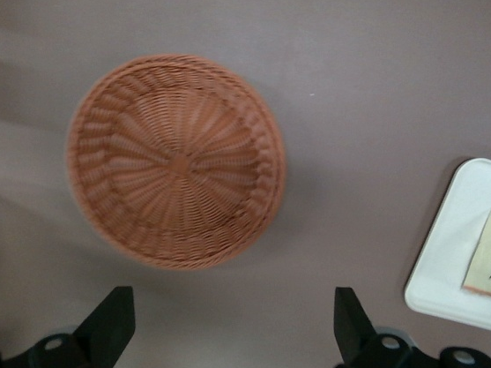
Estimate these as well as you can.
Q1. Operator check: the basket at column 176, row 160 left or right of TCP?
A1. left

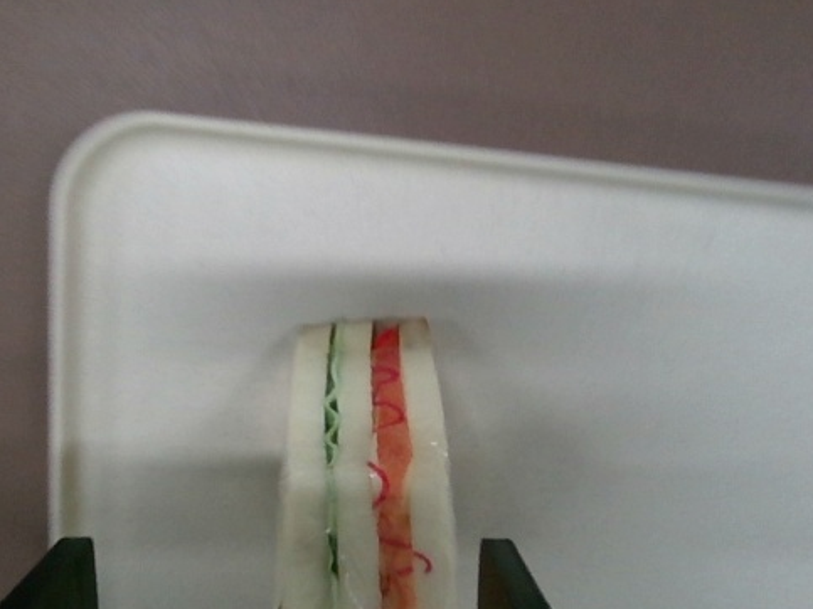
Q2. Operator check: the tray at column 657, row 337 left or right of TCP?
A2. right

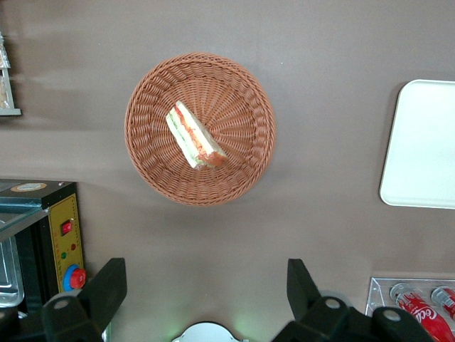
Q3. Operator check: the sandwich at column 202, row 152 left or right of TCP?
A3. left

